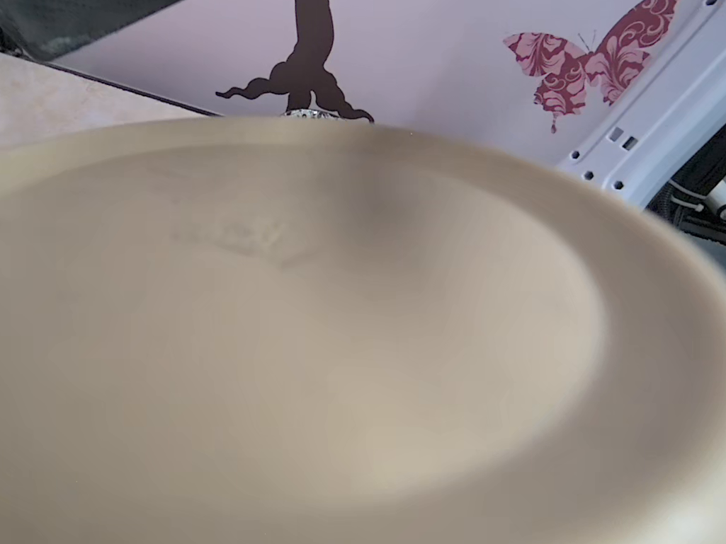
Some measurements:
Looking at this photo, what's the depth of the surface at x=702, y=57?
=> ~34.9 cm
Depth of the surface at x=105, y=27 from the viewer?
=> ~7.7 cm
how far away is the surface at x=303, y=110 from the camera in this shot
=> ~73.6 cm
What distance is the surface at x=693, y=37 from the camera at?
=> ~35.3 cm
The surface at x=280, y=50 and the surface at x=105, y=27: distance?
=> ~65.8 cm
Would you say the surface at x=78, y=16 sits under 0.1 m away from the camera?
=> yes
